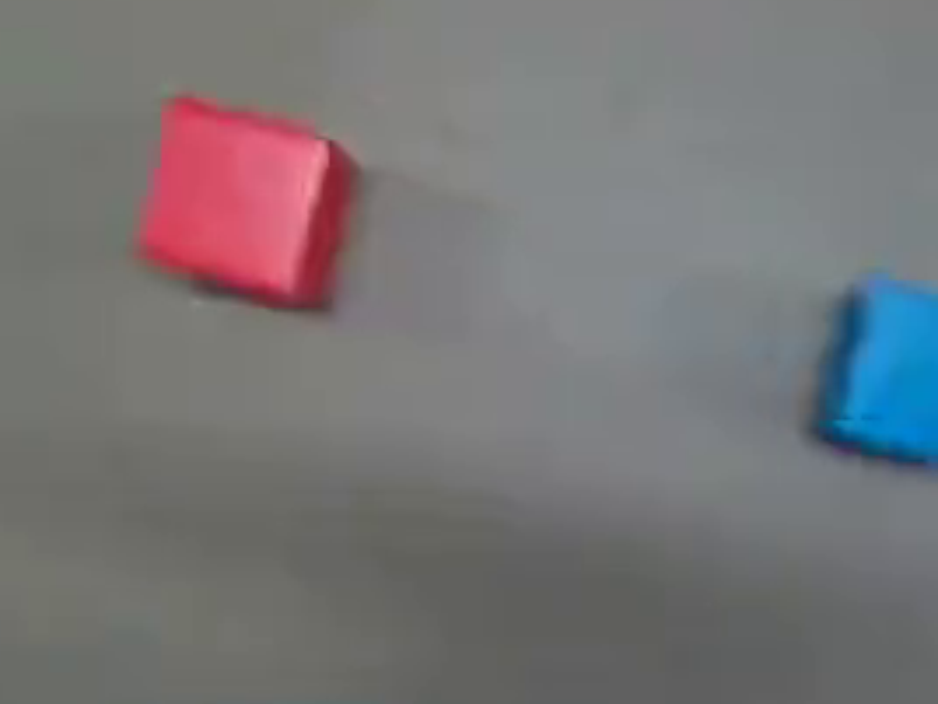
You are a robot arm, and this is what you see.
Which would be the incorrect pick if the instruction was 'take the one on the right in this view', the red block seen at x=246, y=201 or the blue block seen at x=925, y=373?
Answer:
The red block
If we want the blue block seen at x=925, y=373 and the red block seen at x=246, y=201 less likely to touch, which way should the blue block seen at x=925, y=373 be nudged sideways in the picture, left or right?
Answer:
Right
